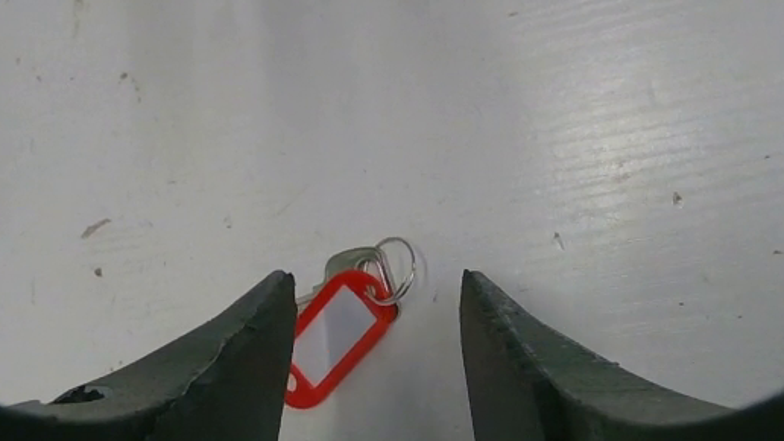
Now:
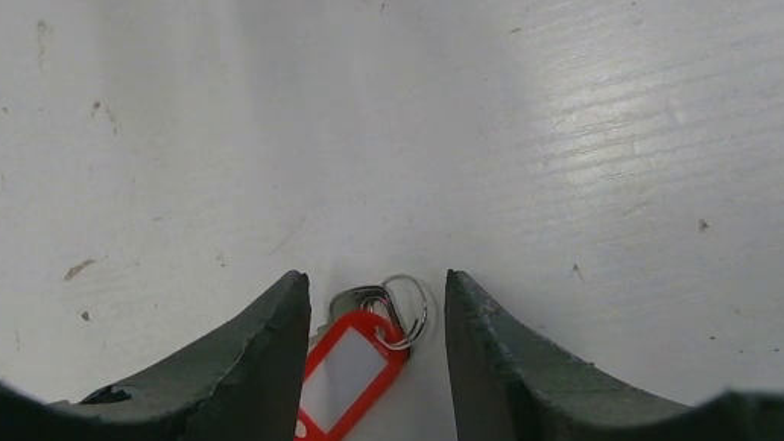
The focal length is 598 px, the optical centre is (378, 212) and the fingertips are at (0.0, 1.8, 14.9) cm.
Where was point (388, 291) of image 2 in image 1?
[381, 252]
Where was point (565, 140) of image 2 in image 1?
[555, 117]
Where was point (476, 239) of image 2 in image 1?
[466, 206]
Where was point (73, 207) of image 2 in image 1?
[95, 170]
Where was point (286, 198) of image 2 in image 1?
[291, 166]
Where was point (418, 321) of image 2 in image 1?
[406, 280]
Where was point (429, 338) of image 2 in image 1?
[415, 295]
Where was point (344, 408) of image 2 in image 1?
[335, 360]
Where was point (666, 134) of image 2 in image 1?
[647, 113]
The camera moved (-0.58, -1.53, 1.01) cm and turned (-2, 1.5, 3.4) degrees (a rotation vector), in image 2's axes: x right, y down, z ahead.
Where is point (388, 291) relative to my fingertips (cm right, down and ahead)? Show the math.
In image 1: (381, 252)
Lens distortion: small
Corrected for the turn = (381, 252) rotated by (2, -1.5, -3.4) degrees = (367, 231)
Parallax in y = 231 - 291 = -60 px
Pixels from centre = 231 - 212 = 19 px
Depth = (focal length × move down - pixels from centre × move ahead) / parallax = (598 × (-1.53) - 19 × 1.01) / (-60) = (-914.94 - 19.19) / (-60) = -934.13 / (-60) = 15.6 cm
Right of the camera = (x - centre x) × depth / focal length = (388 - 378) × 15.6 / 598 = 0.3 cm
Down from the camera = (y - centre y) × depth / focal length = (291 - 212) × 15.6 / 598 = 2.1 cm
From the fingertips = (right, down, depth) - fingertips = (0.3, 2.1, 15.6) - (0.0, 1.8, 14.9) = (0.3, 0.3, 0.7) cm
Between the fingers? yes
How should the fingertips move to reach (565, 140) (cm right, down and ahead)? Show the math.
In image 1: (555, 117)
Lens distortion: small
Corrected for the turn = (555, 117) rotated by (2, -1.5, -3.4) degrees = (533, 86)
Parallax in y = 86 - 140 = -54 px
Pixels from centre = 86 - 212 = -126 px
Depth = (focal length × move down - pixels from centre × move ahead) / parallax = (598 × (-1.53) - (-126) × 1.01) / (-54) = (-914.94 - (-127.26)) / (-54) = -787.68 / (-54) = 14.6 cm
Right of the camera = (x - centre x) × depth / focal length = (565 - 378) × 14.6 / 598 = 4.6 cm
Down from the camera = (y - centre y) × depth / focal length = (140 - 212) × 14.6 / 598 = -1.8 cm
From the fingertips = (right, down, depth) - fingertips = (4.6, -1.8, 14.6) - (0.0, 1.8, 14.9) = (4.6, -3.6, -0.3) cm
Between the fingers? no
